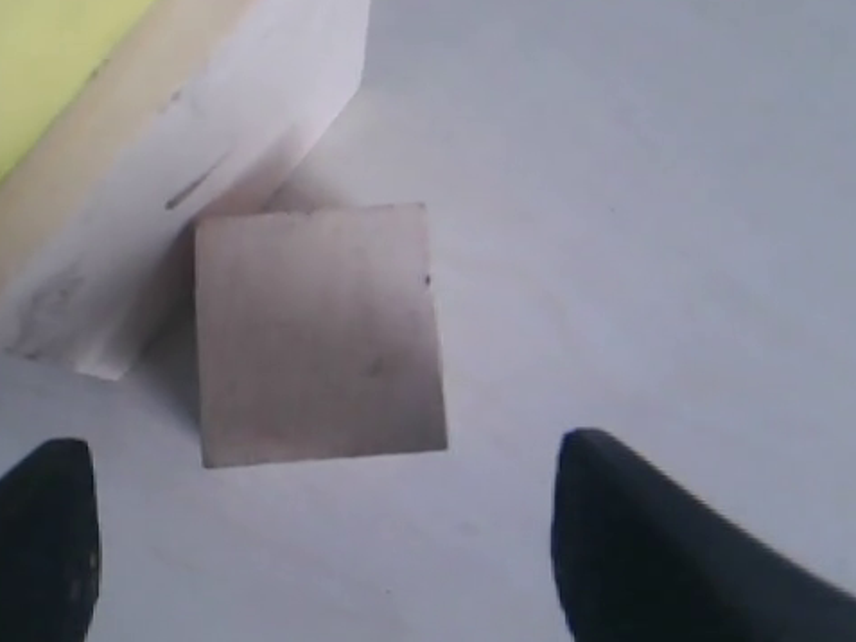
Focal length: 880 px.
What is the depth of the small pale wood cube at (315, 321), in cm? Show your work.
Real size ≈ 3.9 cm
Endpoints: (308, 214), (326, 458)
Size in the image = √((326 - 308)² + (458 - 214)²) = 245 px
Depth = focal length × real size / size in the image = 880 × 3.9 / 245 = 14.0 cm
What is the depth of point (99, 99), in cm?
10.5
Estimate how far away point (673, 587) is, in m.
0.086
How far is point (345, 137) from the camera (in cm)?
18.7
